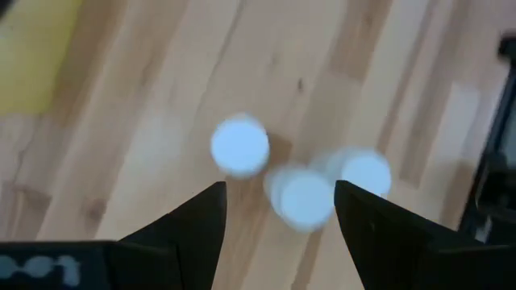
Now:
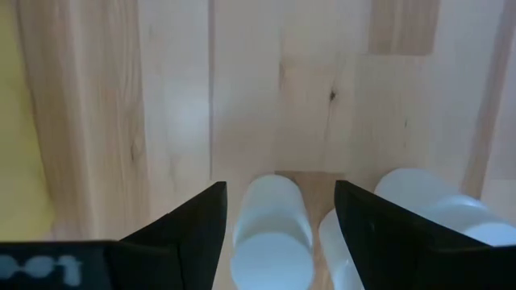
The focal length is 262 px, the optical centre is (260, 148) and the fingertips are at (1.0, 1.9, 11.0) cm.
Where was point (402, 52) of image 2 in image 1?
[348, 74]
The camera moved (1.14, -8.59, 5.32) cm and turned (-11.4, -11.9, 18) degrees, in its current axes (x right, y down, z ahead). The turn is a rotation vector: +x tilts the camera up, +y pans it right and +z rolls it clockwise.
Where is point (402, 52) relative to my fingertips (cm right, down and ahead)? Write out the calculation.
Match in image 1: (348, 74)
Lens distortion: small
Corrected for the turn = (348, 74) rotated by (11.4, 11.9, -18) degrees = (383, -35)
Shift in y = -35 - 52 = -87 px
Pixels from centre = -35 - 148 = -183 px
Depth = (focal length × move down - pixels from centre × move ahead) / shift = (262 × (-8.59) - (-183) × 5.32) / (-87) = (-2250.58 - (-973.56)) / (-87) = -1277.02 / (-87) = 14.7 cm
Right of the camera = (x - centre x) × depth / focal length = (402 - 260) × 14.7 / 262 = 8.0 cm
Down from the camera = (y - centre y) × depth / focal length = (52 - 148) × 14.7 / 262 = -5.4 cm
From the fingertips = (right, down, depth) - fingertips = (8.0, -5.4, 14.7) - (1.0, 1.9, 11.0) = (7.0, -7.3, 3.7) cm
Between the fingers? no
